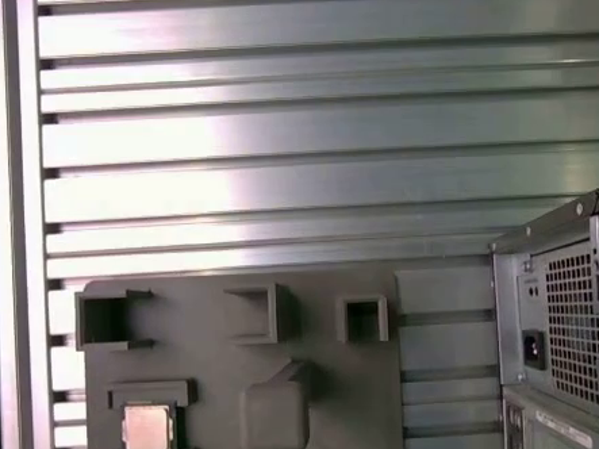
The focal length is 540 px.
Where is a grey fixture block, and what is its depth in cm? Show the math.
Position in the image: (275, 415)
Endpoints: (240, 407), (307, 407)
Size in the image = 307 - 240 = 67 px
Physical size ~ 3.0 cm
Distance = focal length * physical size / size in the image = 540 * 3.0 / 67 = 24.2 cm
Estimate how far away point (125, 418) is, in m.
0.356
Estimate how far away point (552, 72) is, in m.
0.390
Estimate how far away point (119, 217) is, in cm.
38.2
